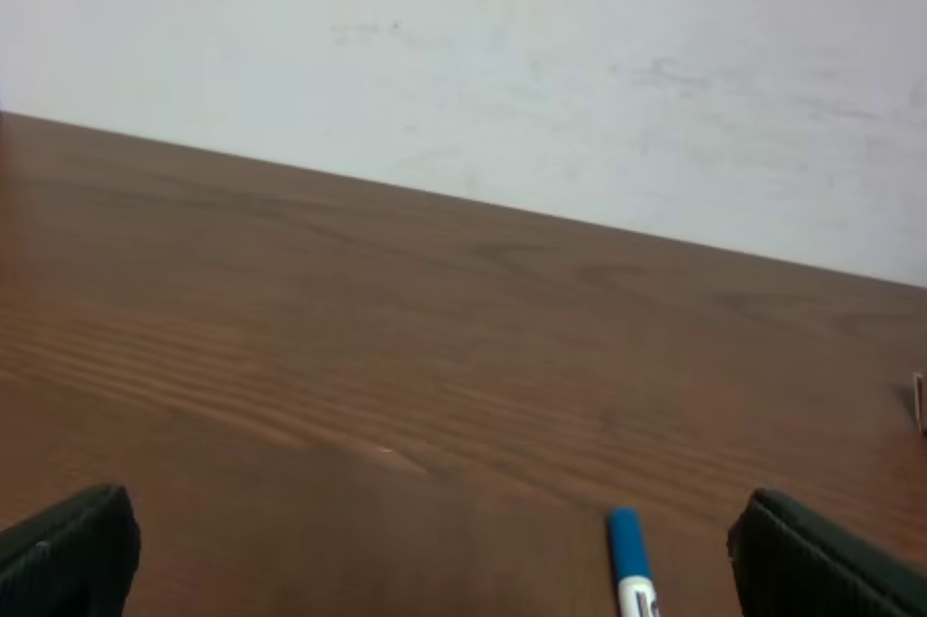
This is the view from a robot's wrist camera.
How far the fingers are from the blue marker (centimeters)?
about 20.5 cm
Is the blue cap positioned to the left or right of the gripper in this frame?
right
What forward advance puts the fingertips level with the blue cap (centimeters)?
about 12.7 cm
